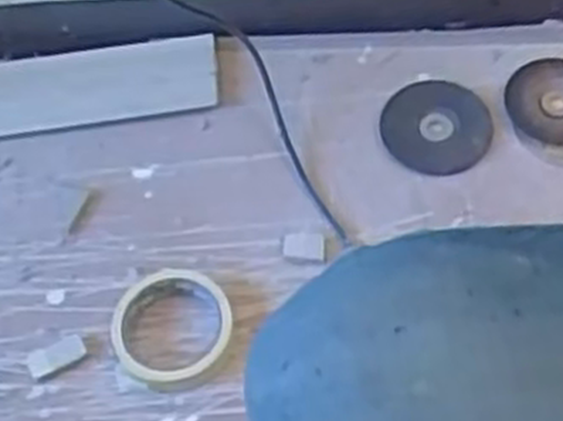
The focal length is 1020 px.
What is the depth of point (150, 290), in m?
0.81
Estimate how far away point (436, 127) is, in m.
0.93
